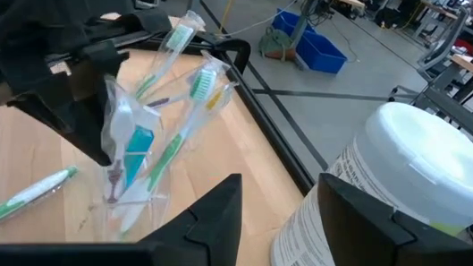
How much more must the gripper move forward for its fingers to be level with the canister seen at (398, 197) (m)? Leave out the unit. 0.072
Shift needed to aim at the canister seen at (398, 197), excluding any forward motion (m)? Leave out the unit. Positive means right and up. (0.089, -0.053)
